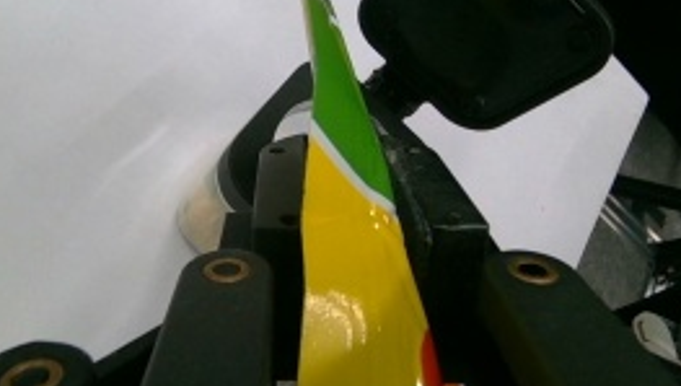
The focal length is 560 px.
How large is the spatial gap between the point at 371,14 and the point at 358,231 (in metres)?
0.148

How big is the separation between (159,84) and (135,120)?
0.077 feet

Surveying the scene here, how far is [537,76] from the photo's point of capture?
20.0 centimetres

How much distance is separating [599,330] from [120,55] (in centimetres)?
25.7

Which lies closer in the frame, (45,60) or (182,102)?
(45,60)

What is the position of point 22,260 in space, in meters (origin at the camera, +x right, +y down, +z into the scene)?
(-0.133, 0.028, 0.223)

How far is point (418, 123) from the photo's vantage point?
1.148 ft

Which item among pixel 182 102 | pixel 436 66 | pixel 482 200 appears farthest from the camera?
pixel 482 200

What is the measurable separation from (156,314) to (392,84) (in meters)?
0.143

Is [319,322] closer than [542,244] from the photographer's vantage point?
Yes

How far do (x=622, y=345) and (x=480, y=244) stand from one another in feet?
0.082

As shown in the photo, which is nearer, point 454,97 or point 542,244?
point 454,97

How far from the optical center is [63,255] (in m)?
0.231

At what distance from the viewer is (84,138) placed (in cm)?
24.8

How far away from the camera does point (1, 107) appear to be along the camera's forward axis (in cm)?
23.4

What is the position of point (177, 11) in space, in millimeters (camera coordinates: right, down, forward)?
(-87, -96, 289)

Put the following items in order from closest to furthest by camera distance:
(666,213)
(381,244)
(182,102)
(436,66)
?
(381,244)
(436,66)
(182,102)
(666,213)

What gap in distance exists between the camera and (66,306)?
22.6 cm

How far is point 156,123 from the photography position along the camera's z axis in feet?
0.878

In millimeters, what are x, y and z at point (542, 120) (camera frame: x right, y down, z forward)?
(138, -51, 402)

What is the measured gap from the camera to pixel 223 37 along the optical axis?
0.980 feet

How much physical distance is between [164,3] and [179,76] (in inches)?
1.66

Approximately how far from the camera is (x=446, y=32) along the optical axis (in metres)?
0.205
